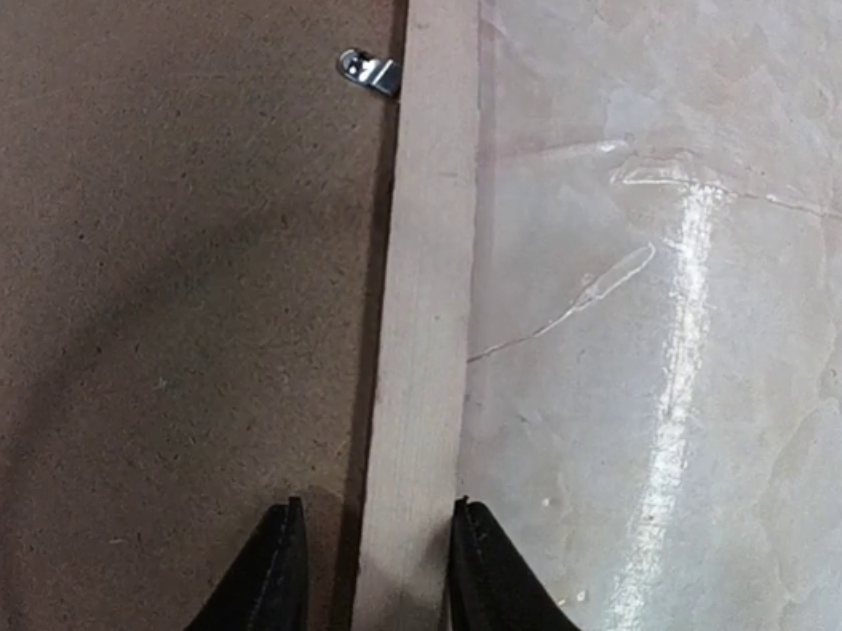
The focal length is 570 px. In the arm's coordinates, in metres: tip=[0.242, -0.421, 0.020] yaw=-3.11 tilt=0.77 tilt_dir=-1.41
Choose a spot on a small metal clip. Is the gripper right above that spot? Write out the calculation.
Small metal clip: at (365, 71)
Where the gripper would land: (375, 527)
Offset right in the picture ≈ -0.001 m
Offset up in the picture ≈ 0.098 m
Picture right, in the arm's axes = (cos(yaw), sin(yaw)) = (cos(-3.11), sin(-3.11)) = (-1.000, -0.032)
Picture up, in the arm's axes = (-sin(yaw), cos(yaw)) = (0.032, -1.000)
Move = offset right · picture right + offset up · picture up = -0.001 · (-1.000, -0.032) + 0.098 · (0.032, -1.000) = (0.004, -0.098) m
Target = tip + move = (0.242, -0.421) + (0.004, -0.098) = (0.246, -0.519) m
Length of the move = √(0.004² + (-0.098)²) = 0.098 m
Lined up (within 0.02 m)? 0.098 ≥ 0.02, so no
